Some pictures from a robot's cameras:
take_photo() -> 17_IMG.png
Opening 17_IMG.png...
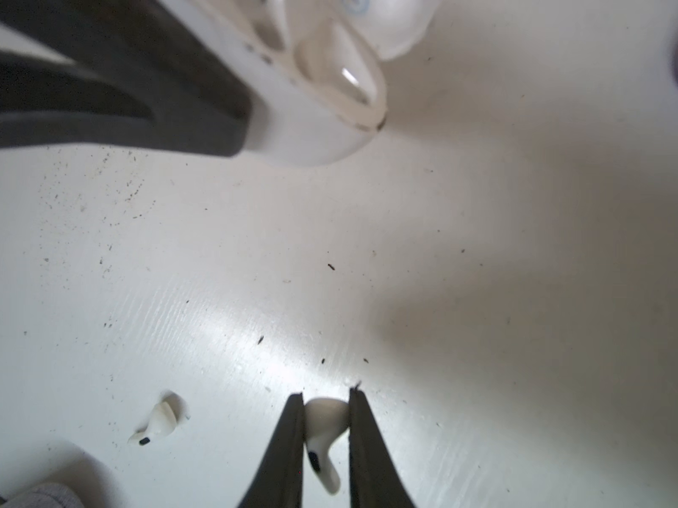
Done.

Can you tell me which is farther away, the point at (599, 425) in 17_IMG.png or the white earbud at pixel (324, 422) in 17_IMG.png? the point at (599, 425) in 17_IMG.png
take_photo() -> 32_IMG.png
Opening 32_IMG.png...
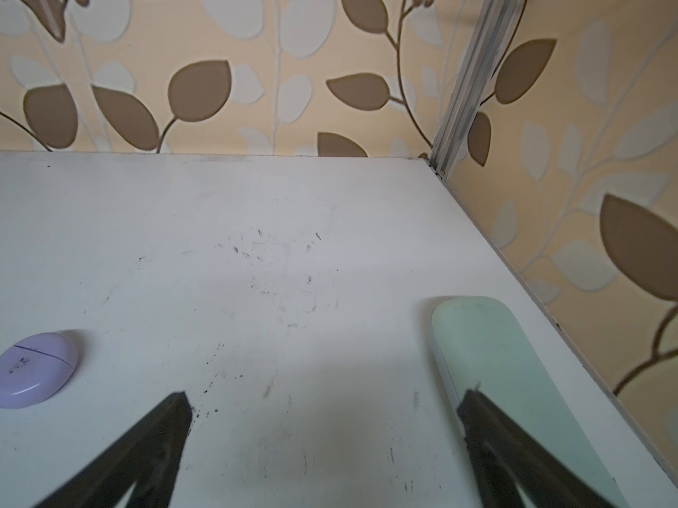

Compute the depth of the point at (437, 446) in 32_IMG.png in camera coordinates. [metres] 0.214 m
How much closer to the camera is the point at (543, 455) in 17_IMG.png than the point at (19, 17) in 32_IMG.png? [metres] 0.188 m
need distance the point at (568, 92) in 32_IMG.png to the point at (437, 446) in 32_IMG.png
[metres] 0.401 m
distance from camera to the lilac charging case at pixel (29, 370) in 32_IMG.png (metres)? 0.188 m
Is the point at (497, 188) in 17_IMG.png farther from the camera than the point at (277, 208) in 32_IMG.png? nope
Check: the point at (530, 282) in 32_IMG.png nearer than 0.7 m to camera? yep
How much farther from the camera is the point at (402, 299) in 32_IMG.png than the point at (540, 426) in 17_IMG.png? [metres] 0.157 m
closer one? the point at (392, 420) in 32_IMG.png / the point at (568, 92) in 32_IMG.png the point at (392, 420) in 32_IMG.png
